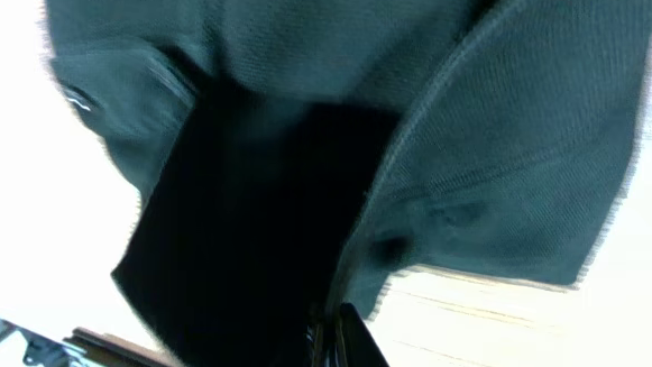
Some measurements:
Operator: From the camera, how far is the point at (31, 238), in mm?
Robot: I'd say 392 mm.
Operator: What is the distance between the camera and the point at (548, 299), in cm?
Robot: Maybe 17.4 cm.
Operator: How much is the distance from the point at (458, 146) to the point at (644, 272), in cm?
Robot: Approximately 10.9 cm.
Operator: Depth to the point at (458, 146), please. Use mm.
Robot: 122 mm or so.
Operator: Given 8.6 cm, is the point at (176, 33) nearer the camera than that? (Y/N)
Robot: N
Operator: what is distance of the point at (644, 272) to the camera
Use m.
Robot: Estimated at 0.151 m.
